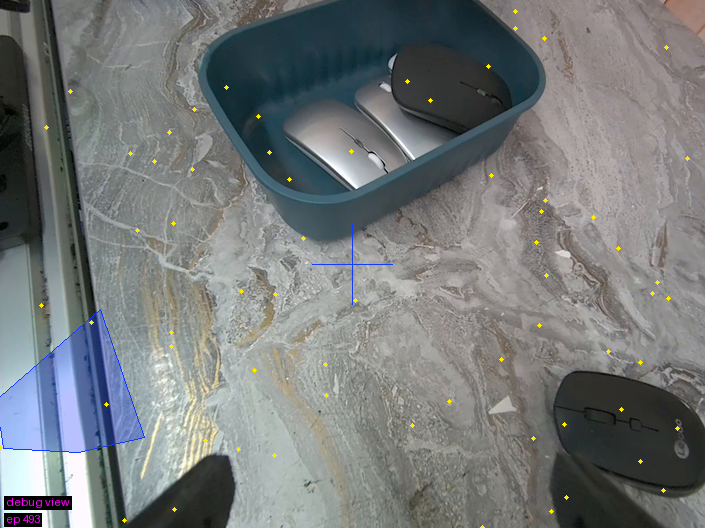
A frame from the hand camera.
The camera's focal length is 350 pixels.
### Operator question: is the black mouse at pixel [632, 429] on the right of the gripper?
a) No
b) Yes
b) Yes

